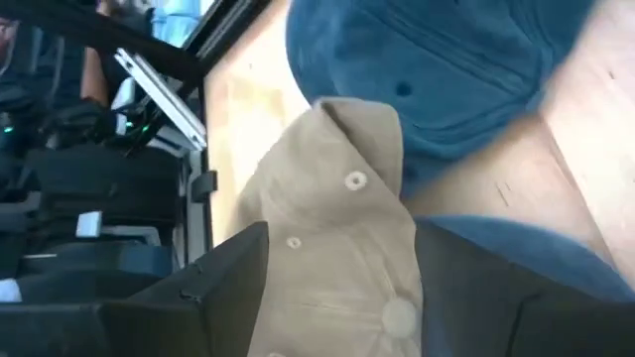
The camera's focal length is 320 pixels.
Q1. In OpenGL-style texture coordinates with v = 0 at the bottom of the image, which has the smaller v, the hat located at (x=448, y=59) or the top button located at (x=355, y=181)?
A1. the top button

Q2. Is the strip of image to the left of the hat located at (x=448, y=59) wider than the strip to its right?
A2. yes

